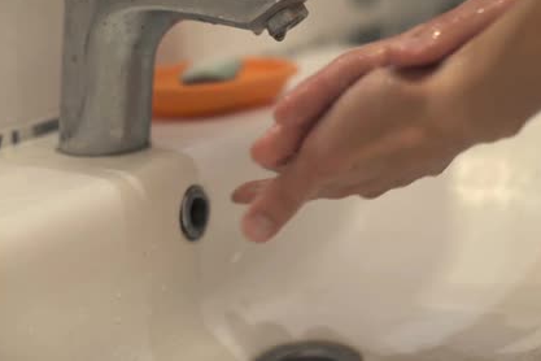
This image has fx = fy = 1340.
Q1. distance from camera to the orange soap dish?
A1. 42.1 inches

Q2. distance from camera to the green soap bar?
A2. 42.7 inches

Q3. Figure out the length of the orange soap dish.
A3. 4.7 inches

